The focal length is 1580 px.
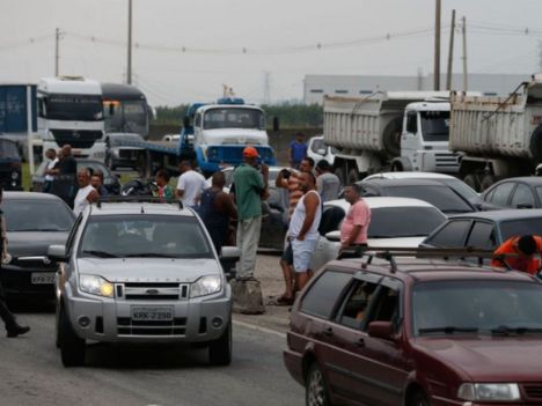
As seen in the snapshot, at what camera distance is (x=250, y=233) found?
21.6 m

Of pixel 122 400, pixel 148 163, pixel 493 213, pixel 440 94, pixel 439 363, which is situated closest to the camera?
pixel 439 363

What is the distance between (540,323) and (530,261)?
122 inches

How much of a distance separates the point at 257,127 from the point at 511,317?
38213mm

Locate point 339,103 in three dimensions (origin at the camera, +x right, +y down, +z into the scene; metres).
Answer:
(2.02, -2.92, 46.19)

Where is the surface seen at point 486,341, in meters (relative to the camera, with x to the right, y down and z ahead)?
(1.42, 0.91, 10.31)

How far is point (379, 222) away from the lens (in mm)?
21005

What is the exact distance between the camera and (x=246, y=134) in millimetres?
47997

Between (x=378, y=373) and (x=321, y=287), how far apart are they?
1755mm

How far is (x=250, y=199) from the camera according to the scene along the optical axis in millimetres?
21511

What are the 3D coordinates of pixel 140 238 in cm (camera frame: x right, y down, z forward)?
(-134, 37, 1621)

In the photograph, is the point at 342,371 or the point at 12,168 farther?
the point at 12,168

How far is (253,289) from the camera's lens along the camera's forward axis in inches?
804

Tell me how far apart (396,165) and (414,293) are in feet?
101

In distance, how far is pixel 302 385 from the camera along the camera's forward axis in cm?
1262

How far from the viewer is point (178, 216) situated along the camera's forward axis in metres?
16.5

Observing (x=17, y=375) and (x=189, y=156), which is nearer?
(x=17, y=375)

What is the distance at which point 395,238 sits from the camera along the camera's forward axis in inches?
810

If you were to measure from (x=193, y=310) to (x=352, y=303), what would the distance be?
11.5ft

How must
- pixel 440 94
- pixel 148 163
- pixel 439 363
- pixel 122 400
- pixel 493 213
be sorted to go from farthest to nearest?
pixel 148 163
pixel 440 94
pixel 493 213
pixel 122 400
pixel 439 363

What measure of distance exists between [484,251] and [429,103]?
98.6 ft

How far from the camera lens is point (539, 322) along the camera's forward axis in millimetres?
10759

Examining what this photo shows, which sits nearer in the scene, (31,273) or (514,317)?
(514,317)
